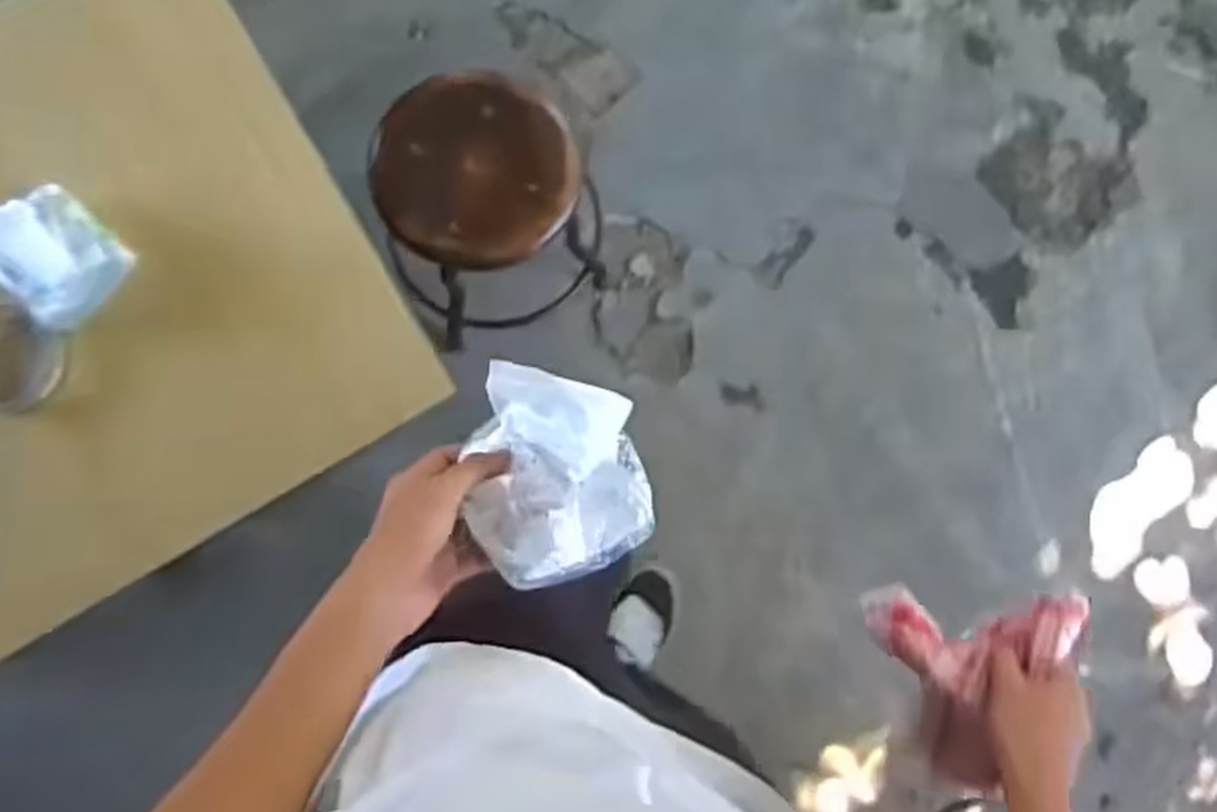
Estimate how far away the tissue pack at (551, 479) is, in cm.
63.2
